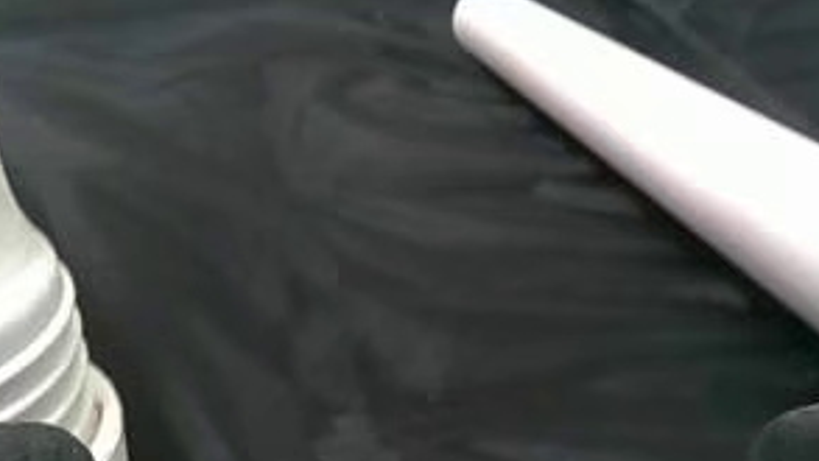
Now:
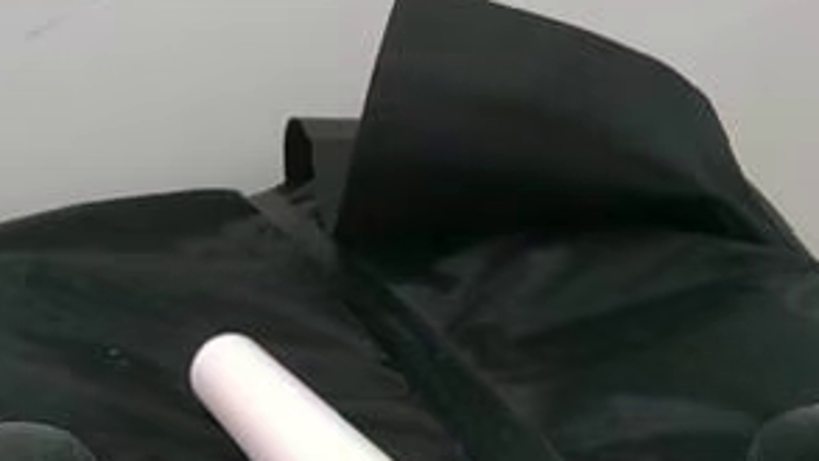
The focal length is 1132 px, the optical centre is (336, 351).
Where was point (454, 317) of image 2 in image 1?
[687, 15]
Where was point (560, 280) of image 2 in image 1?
out of view
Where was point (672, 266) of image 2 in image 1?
out of view
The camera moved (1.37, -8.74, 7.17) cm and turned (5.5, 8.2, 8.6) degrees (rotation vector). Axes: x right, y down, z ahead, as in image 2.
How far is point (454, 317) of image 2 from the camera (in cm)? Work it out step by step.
Same point in image 1: (687, 15)
Lens distortion: small
Without the rotation = (687, 15) rotated by (-5.5, -8.2, -8.6) degrees = (467, 104)
Parallax in y = 104 - 317 = -213 px
Pixels from centre = 104 - 351 = -247 px
Depth = (focal length * move down - pixels from centre * move ahead) / parallax = (1132 * (-8.74) - (-247) * 7.17) / (-213) = (-9893.68 - (-1770.99)) / (-213) = -8122.69 / (-213) = 38.1 cm
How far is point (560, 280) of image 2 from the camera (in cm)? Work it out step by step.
Same point in image 1: out of view, so can't triangulate
Depth: about 37.3 cm
